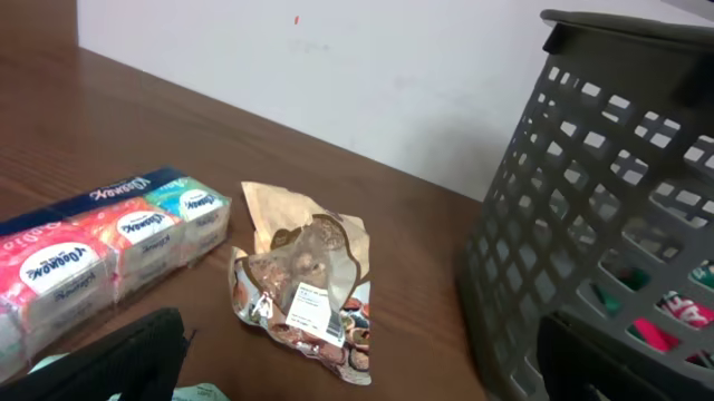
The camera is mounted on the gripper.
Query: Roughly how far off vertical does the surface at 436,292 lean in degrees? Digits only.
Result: 90
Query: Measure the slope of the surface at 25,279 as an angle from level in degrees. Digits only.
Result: 10
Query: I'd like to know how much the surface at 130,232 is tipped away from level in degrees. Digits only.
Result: 6
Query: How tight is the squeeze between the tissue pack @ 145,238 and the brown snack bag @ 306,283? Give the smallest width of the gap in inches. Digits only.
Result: 1.5
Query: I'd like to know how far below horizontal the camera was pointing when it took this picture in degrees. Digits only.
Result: 30
